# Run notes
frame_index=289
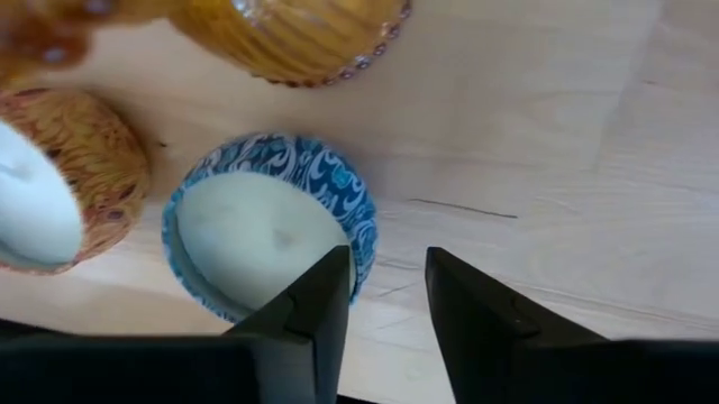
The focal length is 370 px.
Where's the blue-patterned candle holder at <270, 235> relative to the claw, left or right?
left
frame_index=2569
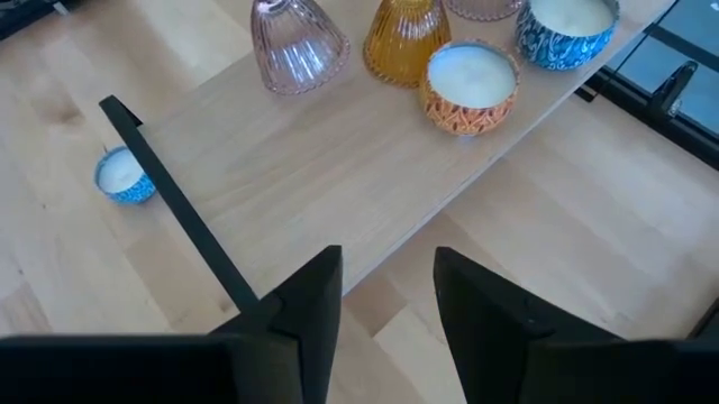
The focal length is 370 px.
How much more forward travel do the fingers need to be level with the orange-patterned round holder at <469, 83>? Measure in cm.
14.7
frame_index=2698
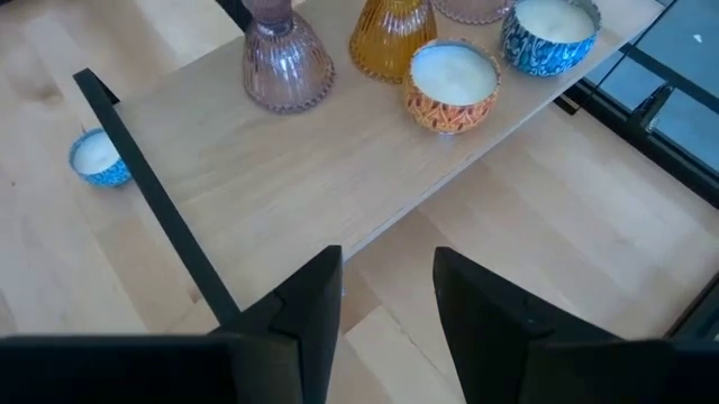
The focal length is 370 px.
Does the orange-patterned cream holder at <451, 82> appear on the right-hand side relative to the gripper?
Yes
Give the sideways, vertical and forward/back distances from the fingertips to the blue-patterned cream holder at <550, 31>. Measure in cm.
11.8 to the right, 7.8 up, 17.4 forward
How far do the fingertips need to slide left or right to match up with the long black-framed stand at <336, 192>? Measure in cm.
2.5 to the left
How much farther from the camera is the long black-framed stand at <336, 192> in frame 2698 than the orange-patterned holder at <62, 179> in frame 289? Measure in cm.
13.2
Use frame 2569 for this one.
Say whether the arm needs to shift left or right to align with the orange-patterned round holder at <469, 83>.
right
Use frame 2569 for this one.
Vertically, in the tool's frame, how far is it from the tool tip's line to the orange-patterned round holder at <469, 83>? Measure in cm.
4.5 up
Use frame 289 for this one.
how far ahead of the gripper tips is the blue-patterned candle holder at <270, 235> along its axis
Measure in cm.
0.7
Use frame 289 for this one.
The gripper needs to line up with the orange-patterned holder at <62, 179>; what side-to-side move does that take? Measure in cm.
9.5 to the left
